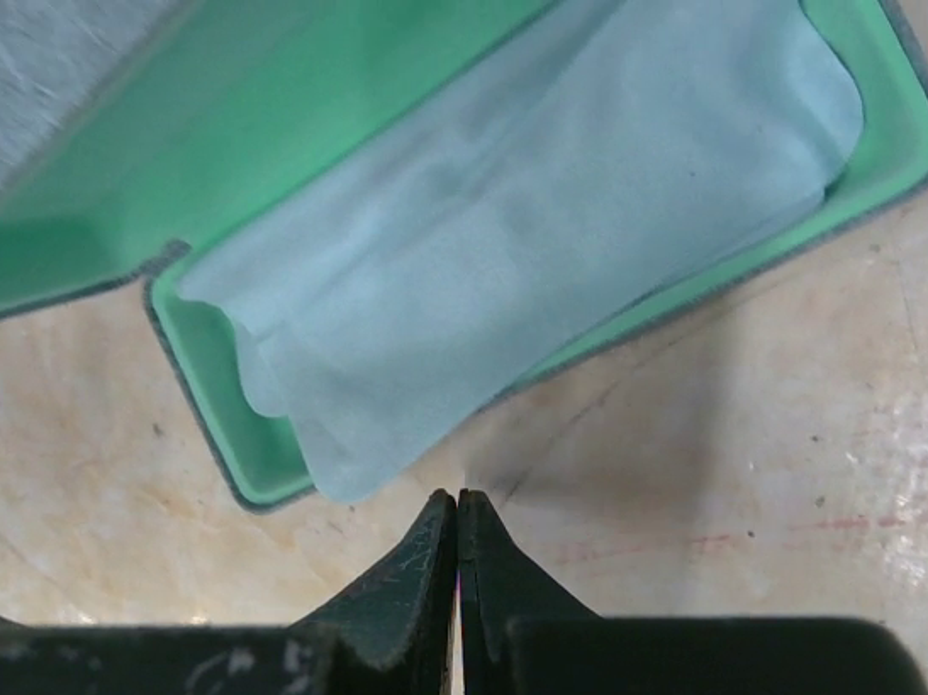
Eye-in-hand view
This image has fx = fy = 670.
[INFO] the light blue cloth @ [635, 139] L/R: Right
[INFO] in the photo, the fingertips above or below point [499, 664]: Above
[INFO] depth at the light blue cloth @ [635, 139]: 128 millimetres
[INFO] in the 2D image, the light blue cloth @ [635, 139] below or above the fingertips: Above
